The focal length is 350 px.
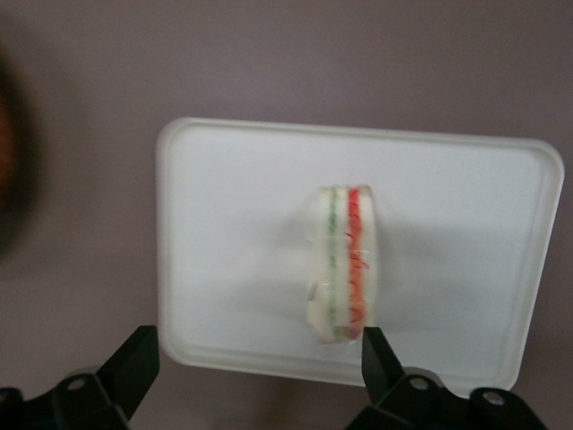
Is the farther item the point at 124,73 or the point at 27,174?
the point at 27,174

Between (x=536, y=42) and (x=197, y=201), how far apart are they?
34.0 cm

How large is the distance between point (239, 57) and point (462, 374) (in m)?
0.392

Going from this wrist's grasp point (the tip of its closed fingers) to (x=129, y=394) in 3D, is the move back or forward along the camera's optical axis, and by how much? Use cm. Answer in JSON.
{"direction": "back", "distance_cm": 4.3}

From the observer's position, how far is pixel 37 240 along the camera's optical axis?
38.6 cm

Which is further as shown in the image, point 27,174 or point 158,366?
point 27,174

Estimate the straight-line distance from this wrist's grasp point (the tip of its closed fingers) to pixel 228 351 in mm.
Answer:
249

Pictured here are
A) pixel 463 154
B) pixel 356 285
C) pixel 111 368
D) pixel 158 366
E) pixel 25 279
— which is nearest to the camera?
pixel 111 368

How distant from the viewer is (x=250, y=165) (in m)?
0.344

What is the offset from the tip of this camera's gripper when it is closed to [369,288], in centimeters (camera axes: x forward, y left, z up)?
(13.3, -8.1, -0.6)

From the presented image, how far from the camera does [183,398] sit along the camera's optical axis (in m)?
0.409

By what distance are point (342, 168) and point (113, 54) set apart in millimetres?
251

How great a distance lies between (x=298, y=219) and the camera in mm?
350

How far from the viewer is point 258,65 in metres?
0.327

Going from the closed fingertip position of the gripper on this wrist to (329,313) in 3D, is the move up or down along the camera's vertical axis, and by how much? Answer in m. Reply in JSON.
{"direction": "down", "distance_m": 0.028}

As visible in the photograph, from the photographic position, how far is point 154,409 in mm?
417

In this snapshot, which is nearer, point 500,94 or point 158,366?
point 158,366

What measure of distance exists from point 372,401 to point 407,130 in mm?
257

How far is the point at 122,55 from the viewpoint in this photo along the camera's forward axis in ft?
1.108

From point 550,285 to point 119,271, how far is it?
44.6cm

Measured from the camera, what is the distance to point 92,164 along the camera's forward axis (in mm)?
362

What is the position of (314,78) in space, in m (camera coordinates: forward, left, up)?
(0.323, -0.024, 0.132)

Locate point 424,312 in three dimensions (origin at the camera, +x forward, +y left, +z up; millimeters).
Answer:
(354, -139, -95)

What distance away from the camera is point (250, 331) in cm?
38.0

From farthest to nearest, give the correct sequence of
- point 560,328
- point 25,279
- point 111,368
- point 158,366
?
1. point 25,279
2. point 560,328
3. point 158,366
4. point 111,368

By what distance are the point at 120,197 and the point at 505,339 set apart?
1.393ft

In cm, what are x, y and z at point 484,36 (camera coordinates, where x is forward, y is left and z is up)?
(30.1, -17.1, 16.0)
